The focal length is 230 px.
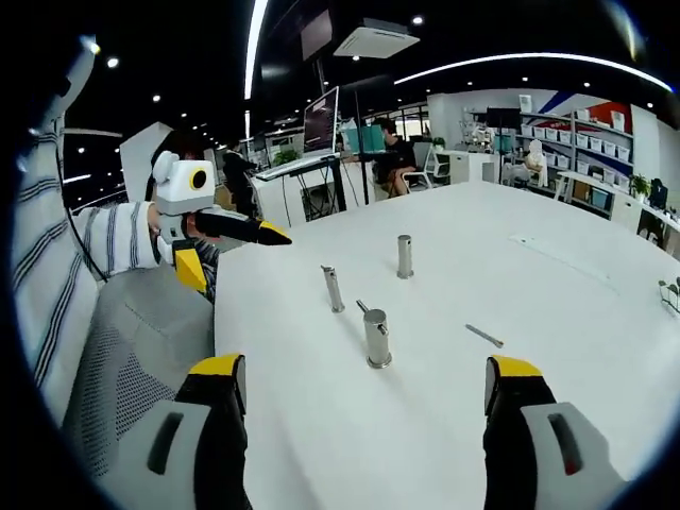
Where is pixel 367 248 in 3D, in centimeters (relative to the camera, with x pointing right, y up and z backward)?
(2.4, 2.4, -45.0)

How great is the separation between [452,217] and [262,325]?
0.510 meters

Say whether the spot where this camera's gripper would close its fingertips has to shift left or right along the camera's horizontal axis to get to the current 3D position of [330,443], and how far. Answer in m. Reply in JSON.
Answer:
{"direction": "left", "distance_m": 0.024}

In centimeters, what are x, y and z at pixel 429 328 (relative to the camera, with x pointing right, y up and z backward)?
(8.8, -8.0, -24.5)

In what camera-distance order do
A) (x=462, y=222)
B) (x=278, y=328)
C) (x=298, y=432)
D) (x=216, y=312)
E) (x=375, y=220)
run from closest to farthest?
1. (x=298, y=432)
2. (x=278, y=328)
3. (x=216, y=312)
4. (x=462, y=222)
5. (x=375, y=220)

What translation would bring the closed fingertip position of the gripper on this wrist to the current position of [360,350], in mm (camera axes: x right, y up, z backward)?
(2, -37, -108)

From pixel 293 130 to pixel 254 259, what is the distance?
533.0 cm

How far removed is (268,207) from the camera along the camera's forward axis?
77.84 inches

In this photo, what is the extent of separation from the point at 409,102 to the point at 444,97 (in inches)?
38.95

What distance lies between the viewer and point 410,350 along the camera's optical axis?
0.223 m

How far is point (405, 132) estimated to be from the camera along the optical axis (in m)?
5.027

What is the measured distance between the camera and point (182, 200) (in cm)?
19.5

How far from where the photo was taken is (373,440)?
5.56 inches

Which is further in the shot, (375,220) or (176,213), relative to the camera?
(375,220)

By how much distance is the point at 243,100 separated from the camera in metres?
3.352

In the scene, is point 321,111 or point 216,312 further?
point 321,111

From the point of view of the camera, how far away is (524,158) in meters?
3.280

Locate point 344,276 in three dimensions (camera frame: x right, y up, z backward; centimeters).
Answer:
(-1.7, -2.7, -36.8)

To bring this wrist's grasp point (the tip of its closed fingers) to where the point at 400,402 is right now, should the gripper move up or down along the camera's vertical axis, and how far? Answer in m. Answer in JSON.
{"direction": "down", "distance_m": 0.066}

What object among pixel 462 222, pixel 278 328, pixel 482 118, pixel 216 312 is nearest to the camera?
pixel 278 328

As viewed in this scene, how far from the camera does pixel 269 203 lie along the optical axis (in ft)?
6.445

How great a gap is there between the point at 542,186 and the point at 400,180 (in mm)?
3043

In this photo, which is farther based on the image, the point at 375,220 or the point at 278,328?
the point at 375,220

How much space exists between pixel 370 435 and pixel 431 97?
6641 millimetres

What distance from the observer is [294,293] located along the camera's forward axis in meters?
0.343

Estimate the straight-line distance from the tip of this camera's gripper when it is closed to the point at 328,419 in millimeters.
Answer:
93

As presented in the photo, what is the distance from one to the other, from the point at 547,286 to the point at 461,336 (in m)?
0.192
